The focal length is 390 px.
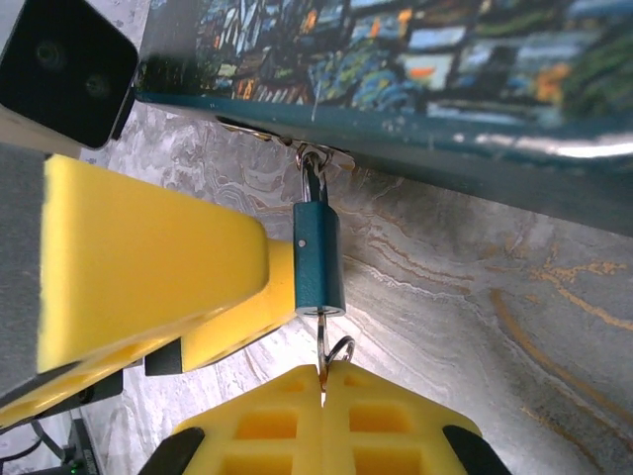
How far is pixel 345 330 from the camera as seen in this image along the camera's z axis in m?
0.14

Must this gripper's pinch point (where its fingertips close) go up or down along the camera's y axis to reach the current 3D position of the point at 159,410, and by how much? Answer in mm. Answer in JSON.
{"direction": "down", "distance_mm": 89}

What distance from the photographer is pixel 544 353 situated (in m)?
0.09

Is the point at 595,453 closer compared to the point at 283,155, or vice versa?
the point at 595,453

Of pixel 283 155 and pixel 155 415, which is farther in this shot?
pixel 155 415

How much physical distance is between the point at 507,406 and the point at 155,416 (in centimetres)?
26.4

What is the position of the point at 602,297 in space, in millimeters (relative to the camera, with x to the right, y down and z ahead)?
(63, 13, 85)

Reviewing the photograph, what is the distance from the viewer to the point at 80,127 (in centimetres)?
11.0

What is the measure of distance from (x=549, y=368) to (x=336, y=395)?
54 millimetres

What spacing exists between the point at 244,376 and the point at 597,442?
0.496 ft

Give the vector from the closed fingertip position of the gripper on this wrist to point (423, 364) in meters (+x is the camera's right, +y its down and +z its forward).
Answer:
(0.031, 0.003, 0.023)

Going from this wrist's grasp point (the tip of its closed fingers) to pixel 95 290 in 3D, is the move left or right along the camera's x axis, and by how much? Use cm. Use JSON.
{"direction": "left", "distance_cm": 3.1}

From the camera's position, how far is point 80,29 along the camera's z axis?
0.11m

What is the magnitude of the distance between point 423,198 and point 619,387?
0.07m

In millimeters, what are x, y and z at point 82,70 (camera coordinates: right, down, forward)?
(-67, -48, 109)

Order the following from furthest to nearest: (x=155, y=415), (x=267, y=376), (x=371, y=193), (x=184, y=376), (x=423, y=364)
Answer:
(x=155, y=415)
(x=184, y=376)
(x=267, y=376)
(x=371, y=193)
(x=423, y=364)

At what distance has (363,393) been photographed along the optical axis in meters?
0.07

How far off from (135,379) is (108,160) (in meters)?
0.37

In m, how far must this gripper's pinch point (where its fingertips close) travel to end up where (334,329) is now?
0.06

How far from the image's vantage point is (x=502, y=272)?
0.337ft

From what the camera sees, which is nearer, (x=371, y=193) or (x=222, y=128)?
(x=371, y=193)

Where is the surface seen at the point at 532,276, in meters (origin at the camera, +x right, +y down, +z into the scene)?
(0.054, 0.010, 0.097)

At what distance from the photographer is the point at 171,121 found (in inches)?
13.96

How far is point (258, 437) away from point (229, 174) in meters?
0.19

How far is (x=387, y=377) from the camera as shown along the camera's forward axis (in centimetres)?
12.7

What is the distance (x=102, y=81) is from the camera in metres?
0.11

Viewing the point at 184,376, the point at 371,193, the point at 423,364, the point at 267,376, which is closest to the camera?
the point at 423,364
